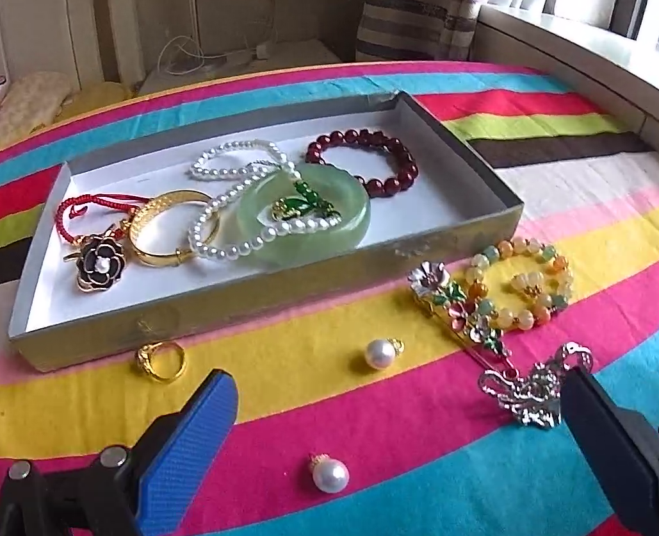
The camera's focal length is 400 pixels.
> So how far away from us is the silver brooch located at (533, 392) in this picture?
0.150 m.
> how much farther is the surface at (609, 32) compared to the surface at (513, 529)
0.509 m.
> Is the grey jewelry box located at (453, 235) at less than 0.11 m from the camera? Yes or no?
No.
> Determine the distance from the grey jewelry box located at (453, 235) to the silver brooch located at (533, 392).
0.089 m.
> What's the depth to the flower pin located at (460, 309)?
0.184 m.
> How far is the surface at (191, 338) from me, looking through this camera?
0.187 m.
> Need depth of the surface at (537, 201) from the camera.
0.258 m.
> Of the surface at (525, 216) and the surface at (532, 417), which lies nearer to the camera?
The surface at (532, 417).
